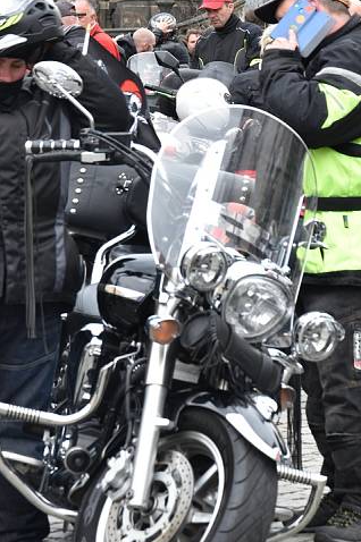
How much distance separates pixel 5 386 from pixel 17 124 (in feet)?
2.96

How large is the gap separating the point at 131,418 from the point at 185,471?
346 mm

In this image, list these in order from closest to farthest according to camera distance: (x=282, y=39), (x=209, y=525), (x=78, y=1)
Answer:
1. (x=209, y=525)
2. (x=282, y=39)
3. (x=78, y=1)

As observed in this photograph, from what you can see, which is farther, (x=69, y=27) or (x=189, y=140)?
(x=69, y=27)

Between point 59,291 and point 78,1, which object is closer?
point 59,291

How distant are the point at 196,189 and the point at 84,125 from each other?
31.0 inches

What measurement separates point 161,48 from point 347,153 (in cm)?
1194

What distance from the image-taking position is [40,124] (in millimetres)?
7036

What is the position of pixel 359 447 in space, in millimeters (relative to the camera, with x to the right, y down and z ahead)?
(659, 650, 7630)

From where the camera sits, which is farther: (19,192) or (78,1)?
(78,1)

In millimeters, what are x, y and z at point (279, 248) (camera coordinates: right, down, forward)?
(317, -71, 6597)

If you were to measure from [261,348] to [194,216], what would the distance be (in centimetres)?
48

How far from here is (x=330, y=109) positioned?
7.40 m

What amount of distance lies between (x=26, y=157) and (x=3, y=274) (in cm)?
48

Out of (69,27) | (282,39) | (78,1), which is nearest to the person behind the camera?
(282,39)

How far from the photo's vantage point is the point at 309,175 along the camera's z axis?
6839 mm

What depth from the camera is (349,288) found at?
25.1 ft

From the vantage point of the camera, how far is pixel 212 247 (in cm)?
624

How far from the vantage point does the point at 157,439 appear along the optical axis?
620 centimetres

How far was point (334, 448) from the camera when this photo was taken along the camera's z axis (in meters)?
7.68

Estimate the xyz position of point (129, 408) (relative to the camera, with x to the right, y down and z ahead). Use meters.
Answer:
(-0.16, 0.43, 6.49)

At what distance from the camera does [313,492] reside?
6.62 m

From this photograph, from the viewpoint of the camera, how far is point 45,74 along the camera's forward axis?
260 inches
